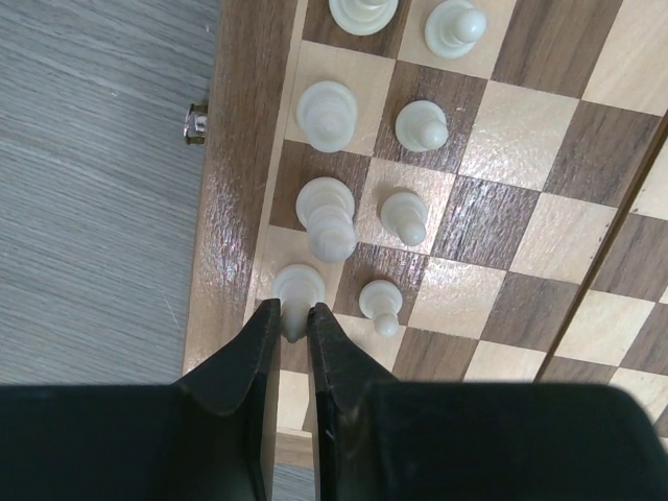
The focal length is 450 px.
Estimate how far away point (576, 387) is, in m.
0.03
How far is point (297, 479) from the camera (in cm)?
24.6
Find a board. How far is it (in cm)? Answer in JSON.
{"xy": [566, 88], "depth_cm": 14.0}
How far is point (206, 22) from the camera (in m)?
0.16
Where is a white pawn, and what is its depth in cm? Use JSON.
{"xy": [379, 296], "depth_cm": 16.5}
